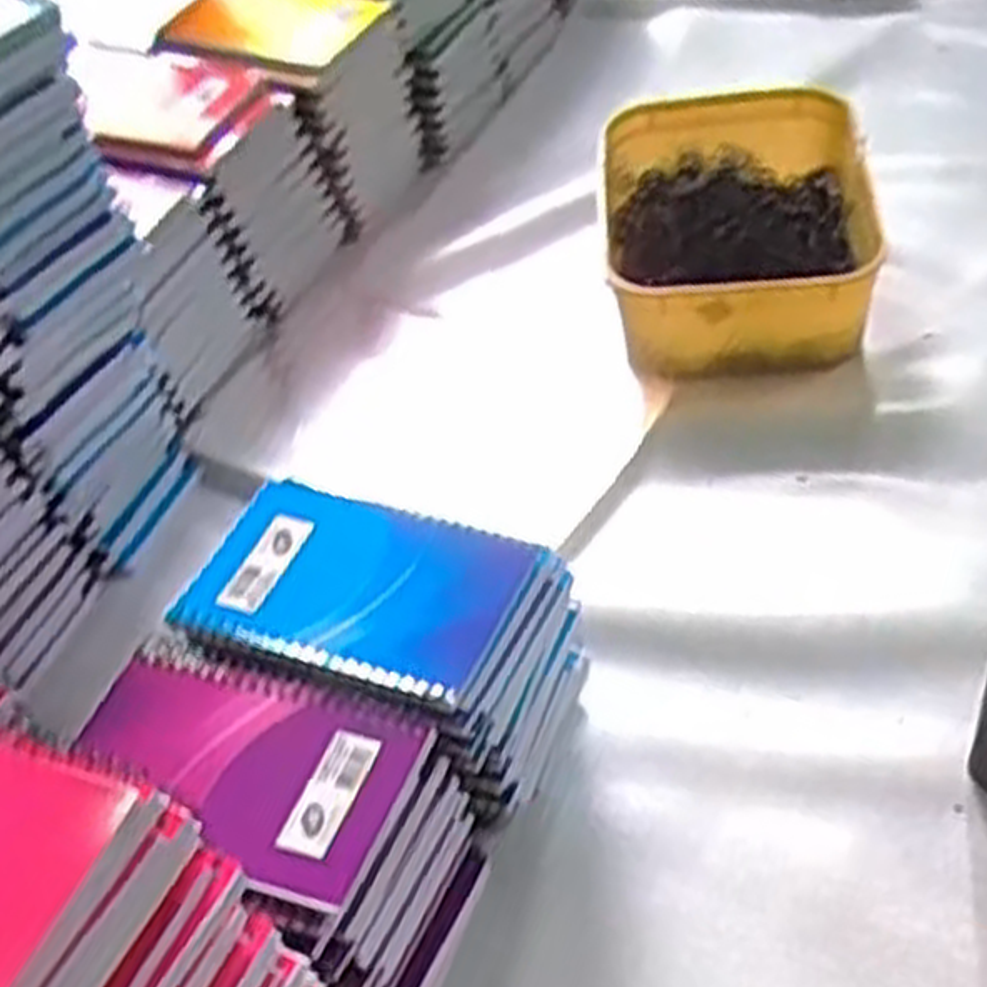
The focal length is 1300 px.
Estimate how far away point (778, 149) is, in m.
0.764
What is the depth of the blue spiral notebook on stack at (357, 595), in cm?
53.0
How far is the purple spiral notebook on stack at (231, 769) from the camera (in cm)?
48.6
